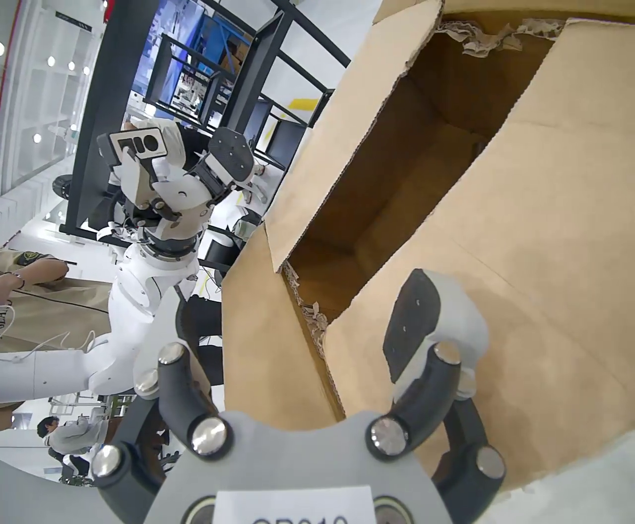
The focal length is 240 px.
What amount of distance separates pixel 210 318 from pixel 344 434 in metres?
0.947

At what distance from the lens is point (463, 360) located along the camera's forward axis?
0.241 ft

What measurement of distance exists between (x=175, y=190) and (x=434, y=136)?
324mm

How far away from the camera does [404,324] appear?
9.0 cm

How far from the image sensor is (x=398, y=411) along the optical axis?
64mm

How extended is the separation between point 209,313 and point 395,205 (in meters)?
0.809

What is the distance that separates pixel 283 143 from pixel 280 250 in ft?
5.959

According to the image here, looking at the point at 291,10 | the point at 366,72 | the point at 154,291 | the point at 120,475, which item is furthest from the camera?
the point at 291,10

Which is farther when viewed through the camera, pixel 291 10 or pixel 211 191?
pixel 291 10

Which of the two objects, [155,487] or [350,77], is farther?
[350,77]

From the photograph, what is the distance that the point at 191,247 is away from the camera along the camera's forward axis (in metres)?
0.326

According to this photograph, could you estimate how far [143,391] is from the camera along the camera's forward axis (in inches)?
2.90

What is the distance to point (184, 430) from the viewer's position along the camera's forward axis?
63 millimetres

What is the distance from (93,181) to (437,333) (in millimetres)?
902

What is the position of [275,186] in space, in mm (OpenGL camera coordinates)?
(-289, 644, -1968)

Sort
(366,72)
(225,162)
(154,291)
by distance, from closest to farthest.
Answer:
(366,72)
(225,162)
(154,291)

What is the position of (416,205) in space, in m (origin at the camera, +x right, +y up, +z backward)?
(0.142, 0.080, -0.313)

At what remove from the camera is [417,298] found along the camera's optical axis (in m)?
0.087

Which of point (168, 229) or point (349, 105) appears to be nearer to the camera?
point (349, 105)

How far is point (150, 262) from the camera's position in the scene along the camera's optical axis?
319 millimetres

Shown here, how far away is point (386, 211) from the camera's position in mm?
350

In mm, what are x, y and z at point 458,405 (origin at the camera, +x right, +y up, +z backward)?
(50, -46, -78)

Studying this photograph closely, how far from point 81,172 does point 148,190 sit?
0.532 metres
